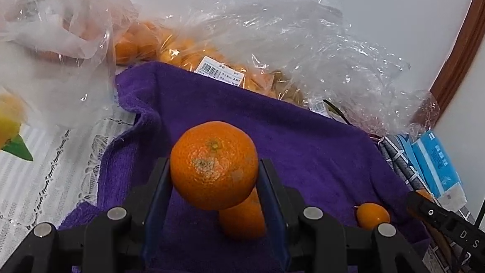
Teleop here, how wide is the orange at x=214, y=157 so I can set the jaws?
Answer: approximately 39 millimetres
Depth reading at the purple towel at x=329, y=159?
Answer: approximately 295 millimetres
